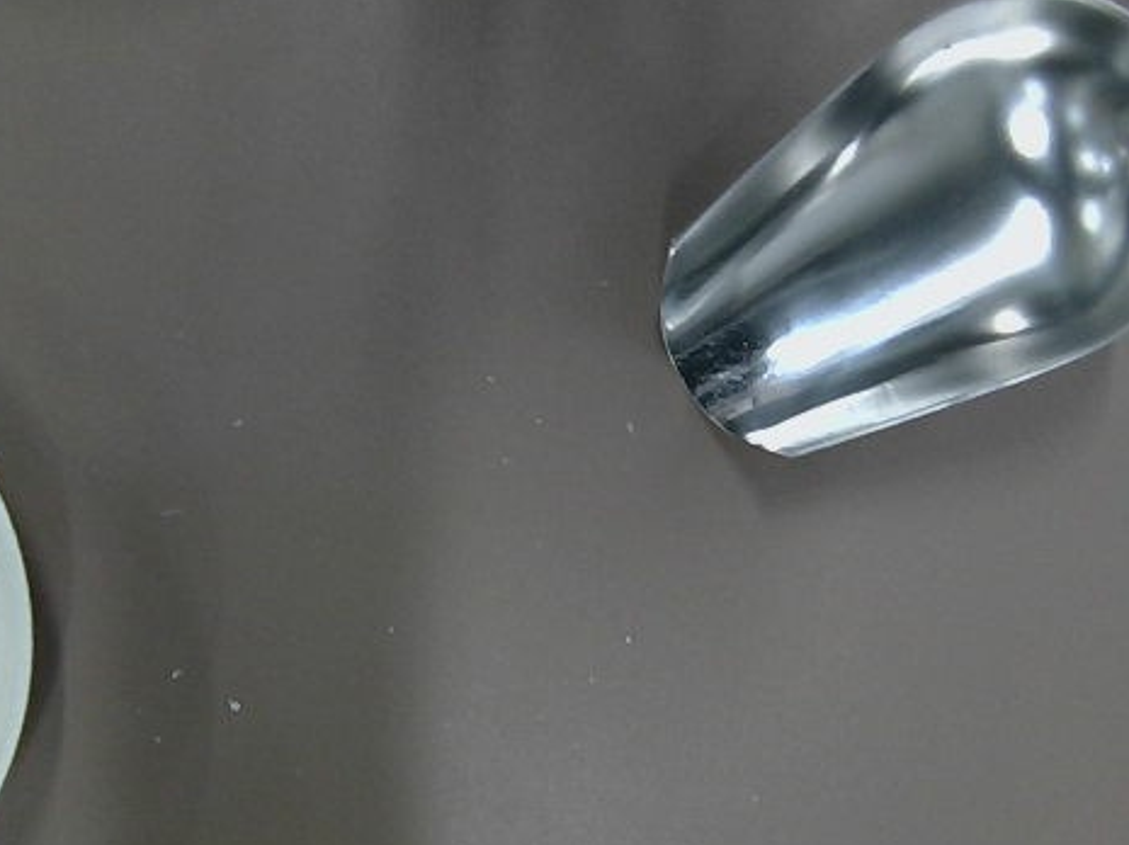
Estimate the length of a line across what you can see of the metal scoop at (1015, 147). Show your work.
Physical size ≈ 9.9 cm
Endpoints: (947, 11), (1112, 341)
Size in pixels = √((1112 - 947)² + (341 - 11)²) = 369 px
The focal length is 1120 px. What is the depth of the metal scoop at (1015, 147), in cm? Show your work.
Distance = focal length × physical size / size in pixels = 1120 × 9.9 / 369 = 30.0 cm
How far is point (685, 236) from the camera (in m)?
0.316
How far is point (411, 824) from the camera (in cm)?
33.7
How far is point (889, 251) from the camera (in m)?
0.310
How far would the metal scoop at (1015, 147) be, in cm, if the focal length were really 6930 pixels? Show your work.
Distance = focal length × physical size / size in pixels = 6930 × 9.9 / 369 = 185.9 cm
